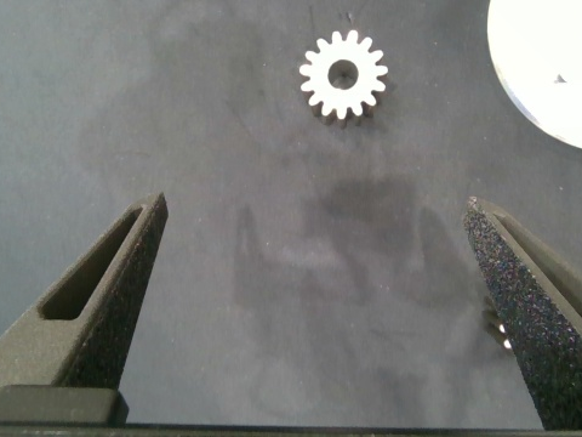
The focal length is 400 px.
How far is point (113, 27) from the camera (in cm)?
22.8
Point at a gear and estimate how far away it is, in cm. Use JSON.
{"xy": [343, 71], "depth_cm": 20.8}
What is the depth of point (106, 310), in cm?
8.1
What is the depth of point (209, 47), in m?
0.222
